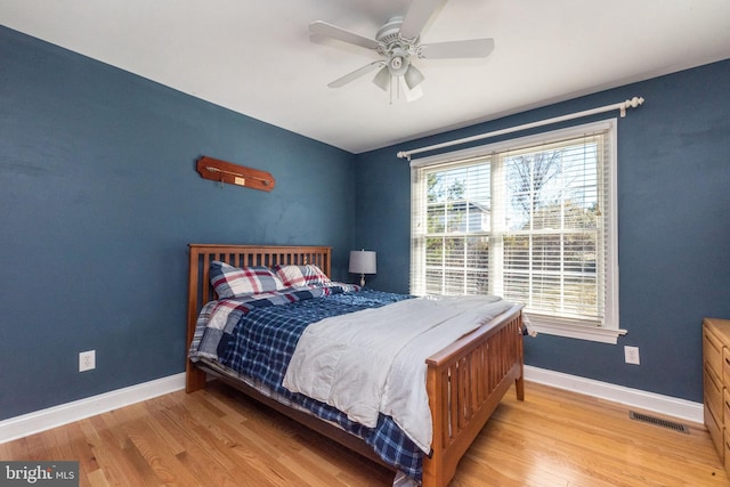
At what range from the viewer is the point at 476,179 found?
129 inches

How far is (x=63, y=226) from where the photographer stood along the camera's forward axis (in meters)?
2.09

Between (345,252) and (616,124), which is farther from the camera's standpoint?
(345,252)

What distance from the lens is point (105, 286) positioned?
2.27m

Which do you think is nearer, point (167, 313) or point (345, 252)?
point (167, 313)

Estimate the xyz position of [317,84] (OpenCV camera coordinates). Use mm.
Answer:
(-383, -1283, 2549)

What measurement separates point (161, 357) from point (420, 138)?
3355 mm

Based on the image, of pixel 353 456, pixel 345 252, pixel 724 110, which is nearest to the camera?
pixel 353 456

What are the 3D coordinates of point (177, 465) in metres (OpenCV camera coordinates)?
(-1.00, 1.19, 1.68)

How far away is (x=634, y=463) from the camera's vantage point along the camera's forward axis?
5.65ft

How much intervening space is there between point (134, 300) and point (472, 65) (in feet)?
10.0

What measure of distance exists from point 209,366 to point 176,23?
235cm

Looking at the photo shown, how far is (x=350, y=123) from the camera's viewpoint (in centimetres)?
333

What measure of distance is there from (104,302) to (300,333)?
157cm

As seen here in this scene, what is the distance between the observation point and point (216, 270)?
2660 millimetres

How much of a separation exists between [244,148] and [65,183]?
1404 millimetres

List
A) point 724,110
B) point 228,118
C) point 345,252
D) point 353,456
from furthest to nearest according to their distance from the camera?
1. point 345,252
2. point 228,118
3. point 724,110
4. point 353,456

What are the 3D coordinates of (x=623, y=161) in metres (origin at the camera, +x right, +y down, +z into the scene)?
(2.04, -0.65, 2.48)

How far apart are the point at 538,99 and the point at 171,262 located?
11.2ft

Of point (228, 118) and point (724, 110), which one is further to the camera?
point (228, 118)

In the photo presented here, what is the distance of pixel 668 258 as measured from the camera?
2299 millimetres

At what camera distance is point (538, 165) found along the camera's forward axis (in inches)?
114

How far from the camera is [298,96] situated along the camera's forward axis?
2734mm
